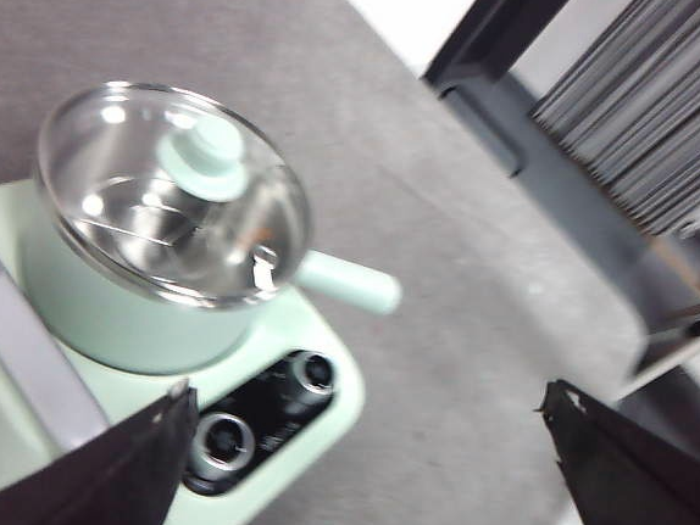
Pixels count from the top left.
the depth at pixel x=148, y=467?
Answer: That's 10.2 centimeters.
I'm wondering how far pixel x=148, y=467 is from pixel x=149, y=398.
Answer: approx 25.3 centimeters
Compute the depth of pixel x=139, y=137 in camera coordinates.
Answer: 34.3 centimeters.
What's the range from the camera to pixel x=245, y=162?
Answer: The camera is 34.9 centimeters from pixel x=245, y=162.
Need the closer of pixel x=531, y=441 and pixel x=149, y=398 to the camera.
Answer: Pixel x=149, y=398.
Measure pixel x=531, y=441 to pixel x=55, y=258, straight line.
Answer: I'd say 47.6 centimeters.
